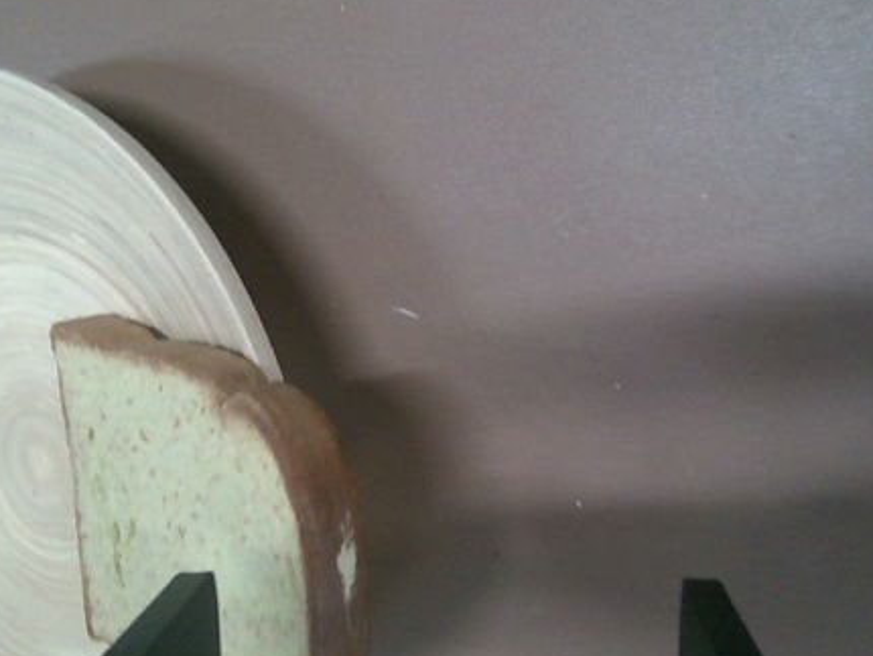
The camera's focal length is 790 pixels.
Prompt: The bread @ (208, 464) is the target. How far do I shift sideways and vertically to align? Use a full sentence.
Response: Aiming the tool tip at the bread without moving forward requires 7.2 cm to the left and 1.2 cm up.

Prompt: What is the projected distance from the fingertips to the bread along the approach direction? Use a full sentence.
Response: Projected onto the approach axis, the distance from the fingertips to the bread comes to 5.5 cm.

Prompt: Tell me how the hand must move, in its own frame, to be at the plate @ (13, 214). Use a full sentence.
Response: Measured from the fingertips in the gripper's frame, the plate @ (13, 214) lies 17.0 cm to the left, 8.2 cm up and 13.5 cm forward.

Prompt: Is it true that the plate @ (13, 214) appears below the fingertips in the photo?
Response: No.

